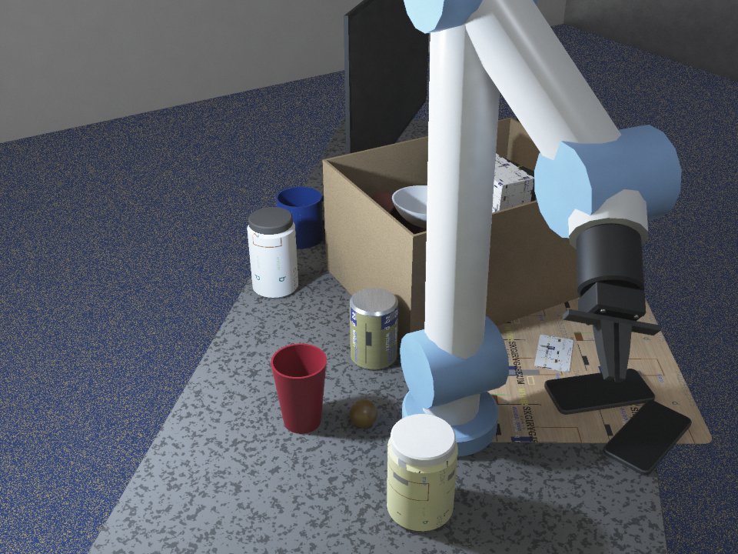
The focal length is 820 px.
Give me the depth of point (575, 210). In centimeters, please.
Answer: 84
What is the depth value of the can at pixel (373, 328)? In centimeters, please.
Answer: 123
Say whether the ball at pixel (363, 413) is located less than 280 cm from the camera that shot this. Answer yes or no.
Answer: yes
